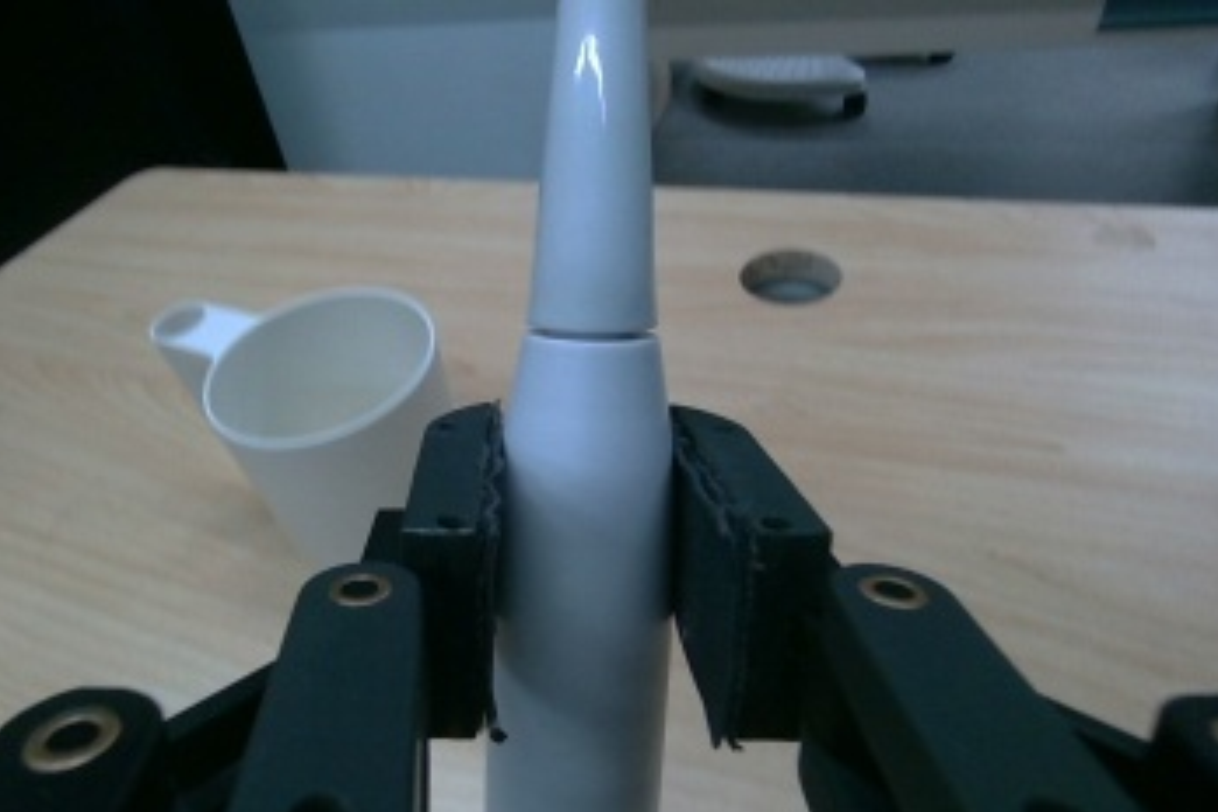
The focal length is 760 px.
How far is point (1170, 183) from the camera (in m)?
1.358
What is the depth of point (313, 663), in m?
0.060
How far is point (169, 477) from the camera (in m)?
0.361
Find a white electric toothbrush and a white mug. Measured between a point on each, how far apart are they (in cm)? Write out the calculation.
White electric toothbrush: at (582, 568), depth ≈ 8.9 cm
White mug: at (309, 376), depth ≈ 26.8 cm
Gap in the image plane ≈ 8.6 cm
Depth gap = 26.8 - 8.9 = 17.9 cm
Straight-line distance = √(gap in the image plane² + depth gap²) = √(8.6² + 17.9²) = 19.9 cm
